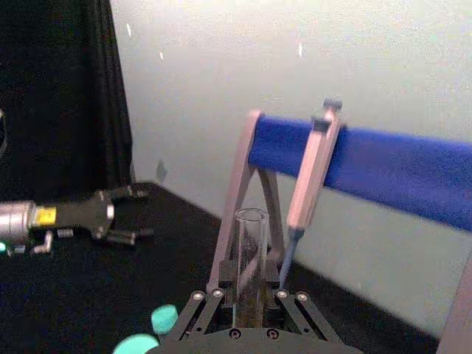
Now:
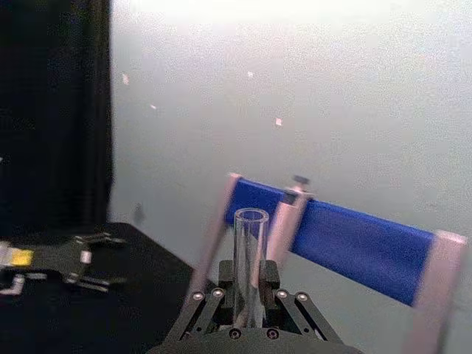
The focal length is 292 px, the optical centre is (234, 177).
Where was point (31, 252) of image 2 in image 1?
[55, 209]
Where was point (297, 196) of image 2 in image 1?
[328, 124]
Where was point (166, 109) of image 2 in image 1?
[174, 55]
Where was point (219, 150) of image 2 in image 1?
[235, 92]
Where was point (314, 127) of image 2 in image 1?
[341, 49]
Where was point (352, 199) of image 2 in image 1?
[388, 127]
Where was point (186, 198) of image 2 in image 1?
[206, 147]
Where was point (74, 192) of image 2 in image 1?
[94, 154]
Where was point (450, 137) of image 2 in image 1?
out of view
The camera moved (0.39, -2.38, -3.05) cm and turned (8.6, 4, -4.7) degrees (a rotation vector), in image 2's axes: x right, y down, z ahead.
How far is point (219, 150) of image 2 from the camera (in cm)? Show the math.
Same point in image 1: (235, 92)
Lens distortion: small
With the camera's turn undone = (235, 92) rotated by (-8.6, -4, 4.7) degrees = (220, 137)
Disparity in y = 137 − 150 = -13 px
Pixels from centre = 137 − 177 = -40 px
Depth = (focal length × move down − pixels from centre × move ahead) ÷ disparity = (292 × (-2.38) − (-40) × (-3.05)) ÷ (-13) = (-694.96 − 122) ÷ (-13) = -816.96 ÷ (-13) = 62.8 cm
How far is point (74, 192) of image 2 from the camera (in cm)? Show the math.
Same point in image 1: (94, 154)
Lens distortion: small
With the camera's turn undone = (94, 154) rotated by (-8.6, -4, 4.7) degrees = (69, 185)
Disparity in y = 185 − 192 = -7 px, too small to triangulate
Depth by eye ≈ 98.2 cm
